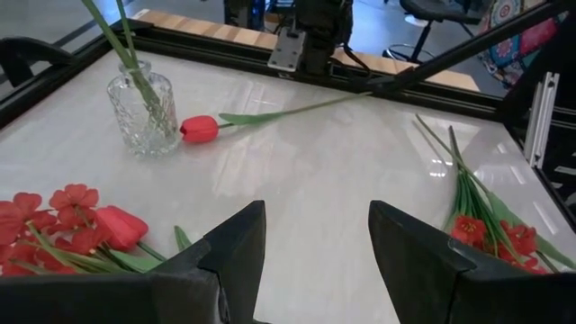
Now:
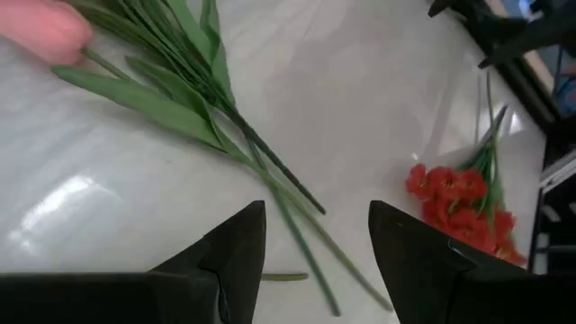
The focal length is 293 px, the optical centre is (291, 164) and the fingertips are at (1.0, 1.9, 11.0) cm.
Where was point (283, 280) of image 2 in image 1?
out of view
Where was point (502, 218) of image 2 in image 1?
[519, 233]
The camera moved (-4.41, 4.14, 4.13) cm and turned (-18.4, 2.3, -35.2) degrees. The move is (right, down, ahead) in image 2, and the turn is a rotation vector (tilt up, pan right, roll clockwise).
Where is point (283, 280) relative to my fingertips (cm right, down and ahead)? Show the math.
Match in image 1: out of view, so can't triangulate
Depth by eye ≈ 20.8 cm
Right of the camera = (x - centre x) · depth / focal length = (283 - 291) · 20.8 / 293 = -0.6 cm
Down from the camera = (y - centre y) · depth / focal length = (280 - 164) · 20.8 / 293 = 8.2 cm
From the fingertips = (right, down, depth) - fingertips = (-0.6, 8.2, 20.8) - (1.0, 1.9, 11.0) = (-1.6, 6.3, 9.8) cm
Between the fingers? no
